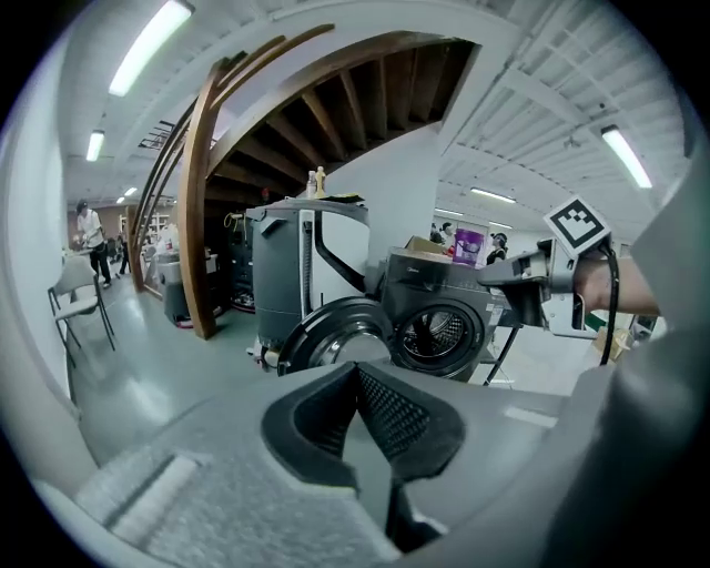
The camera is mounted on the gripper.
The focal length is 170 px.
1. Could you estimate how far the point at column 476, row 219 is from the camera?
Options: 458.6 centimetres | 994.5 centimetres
458.6 centimetres
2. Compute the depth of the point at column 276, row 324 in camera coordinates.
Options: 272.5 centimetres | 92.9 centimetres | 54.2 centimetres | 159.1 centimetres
92.9 centimetres
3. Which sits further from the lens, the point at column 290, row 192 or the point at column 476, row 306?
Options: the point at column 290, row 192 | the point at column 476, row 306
the point at column 290, row 192
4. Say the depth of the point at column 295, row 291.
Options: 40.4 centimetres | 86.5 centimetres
86.5 centimetres
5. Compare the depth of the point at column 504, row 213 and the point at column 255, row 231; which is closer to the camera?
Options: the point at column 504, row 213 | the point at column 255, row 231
the point at column 255, row 231
